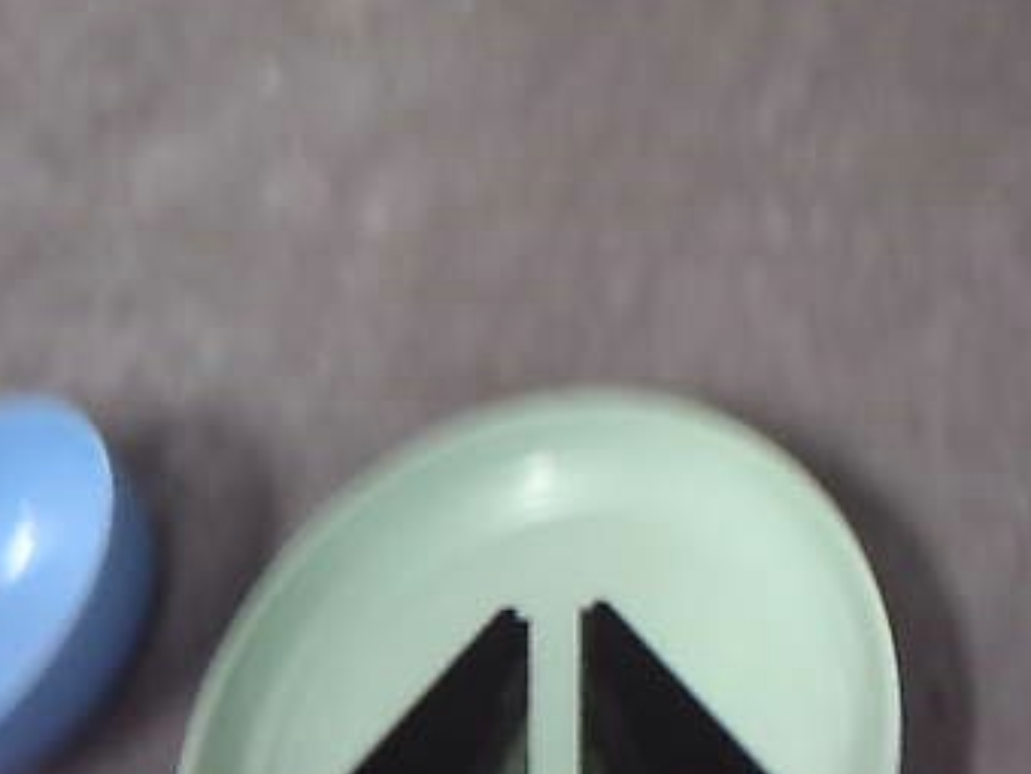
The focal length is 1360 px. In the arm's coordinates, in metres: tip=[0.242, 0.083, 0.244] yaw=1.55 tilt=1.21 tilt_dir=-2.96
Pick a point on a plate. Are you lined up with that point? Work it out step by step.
Plate: at (556, 526)
Spot straight below the gripper: below the image
Error right in the image ≈ -0.097 m
Error up in the image ≈ 0.176 m
Image right, in the arm's axes = (cos(yaw), sin(yaw)) = (cos(1.55), sin(1.55)) = (0.021, 1.000)
Image up, in the arm's axes = (-sin(yaw), cos(yaw)) = (-1.000, 0.021)
Move = error right × image right + error up × image up = -0.097 × (0.021, 1.000) + 0.176 × (-1.000, 0.021) = (-0.178, -0.093) m
Goal = tip + move = (0.242, 0.083) + (-0.178, -0.093) = (0.064, -0.010) m
Length of the move = √((-0.178)² + (-0.093)²) = 0.201 m
Lined up (within 0.02 m)? 0.201 ≥ 0.02, so no
